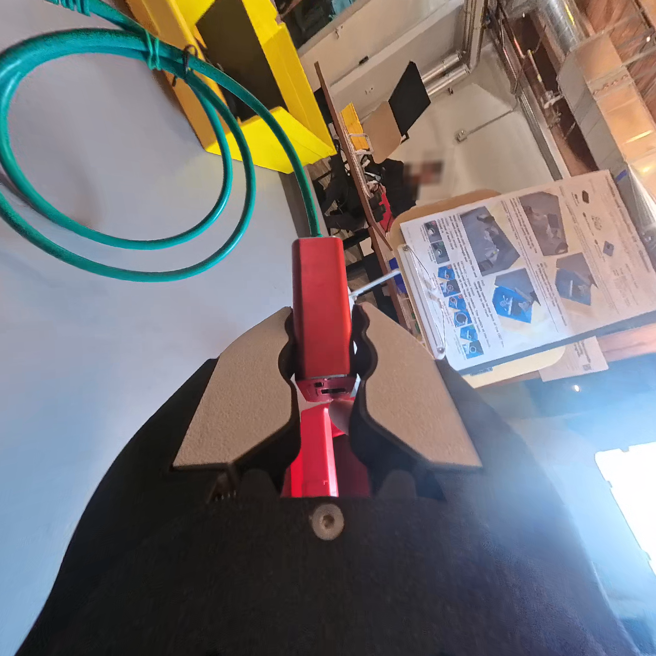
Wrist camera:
Q: Along the optical axis, what's the offset from the point at (537,35) to the point at (364,79)? No need to be exact.
A: Approx. 112 cm.
Q: distance from camera to the point at (413,439)? No need to be exact.
A: Approx. 7 cm.
Q: Check whether the distance from the camera to the point at (554,93) exceeds 200 cm.
A: Yes.
Q: Tell me the distance from the camera to the point at (170,325). No need to be exact.
A: Approx. 20 cm.
Q: How far are the point at (364,79) and the point at (413,439) from each other? No need to be exact.
A: Approx. 578 cm.
Q: I need to know: is the point at (655,108) over 200 cm from the camera?
A: Yes.
Q: From the camera, how far is the point at (616,71)? No need to be exact.
A: Approx. 229 cm.
Q: How far does the point at (655,108) sit from the point at (616,71)? No need to be exact.
A: Approx. 97 cm.
